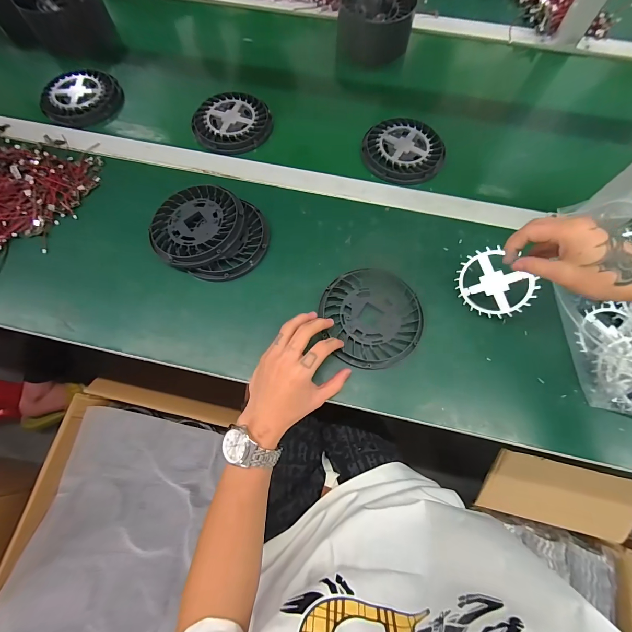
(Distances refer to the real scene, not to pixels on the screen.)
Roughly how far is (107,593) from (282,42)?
5.141 feet

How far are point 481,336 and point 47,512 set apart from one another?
36.08 inches

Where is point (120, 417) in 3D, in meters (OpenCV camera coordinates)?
(-0.466, 0.243, 0.728)

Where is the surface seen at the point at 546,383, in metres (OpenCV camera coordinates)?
(0.281, 0.083, 0.373)

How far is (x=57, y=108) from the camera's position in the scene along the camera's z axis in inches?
21.26

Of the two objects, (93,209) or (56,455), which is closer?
(93,209)

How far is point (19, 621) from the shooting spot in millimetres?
587

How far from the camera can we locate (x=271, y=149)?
3.183 ft

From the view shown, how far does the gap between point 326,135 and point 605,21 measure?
0.68 metres

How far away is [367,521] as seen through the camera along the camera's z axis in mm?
386

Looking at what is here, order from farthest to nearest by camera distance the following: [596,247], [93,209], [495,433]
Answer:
[93,209]
[495,433]
[596,247]

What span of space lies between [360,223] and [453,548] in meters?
0.42

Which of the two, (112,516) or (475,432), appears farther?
(112,516)

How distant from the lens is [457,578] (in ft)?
1.04

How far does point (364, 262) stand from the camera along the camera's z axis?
1.425 ft

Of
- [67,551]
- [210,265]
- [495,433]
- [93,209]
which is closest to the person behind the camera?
[495,433]

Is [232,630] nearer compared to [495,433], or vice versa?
[232,630]

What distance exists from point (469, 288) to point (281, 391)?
10.71 inches

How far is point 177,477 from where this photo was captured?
0.70 meters

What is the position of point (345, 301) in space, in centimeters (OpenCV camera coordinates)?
(3.9, -2.0, 40.1)

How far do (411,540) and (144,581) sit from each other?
62.0 centimetres

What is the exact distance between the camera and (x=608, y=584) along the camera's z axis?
0.69 m

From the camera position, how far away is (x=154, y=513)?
0.67 metres
